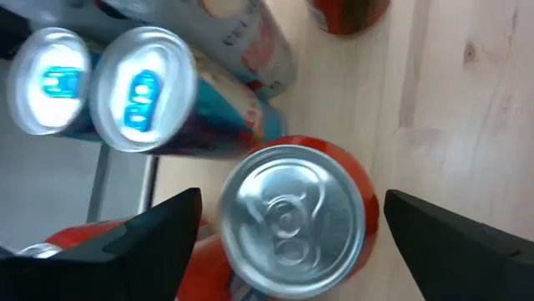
Judging by eye, the red can located at (291, 219) is 4 in from the camera.
